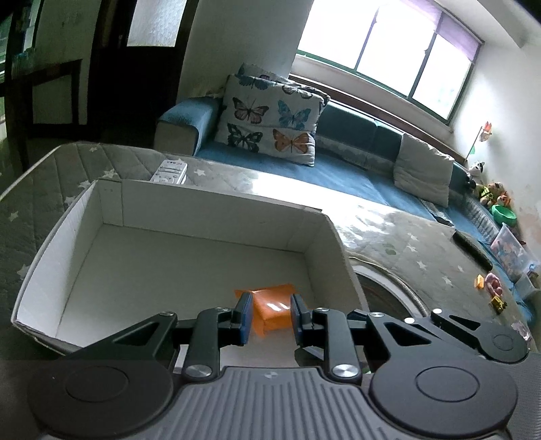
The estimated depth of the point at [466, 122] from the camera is 6.7ft.
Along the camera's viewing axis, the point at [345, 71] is 6.5ft out.
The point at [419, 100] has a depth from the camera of 7.3ft.
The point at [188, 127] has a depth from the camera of 3.3ft.
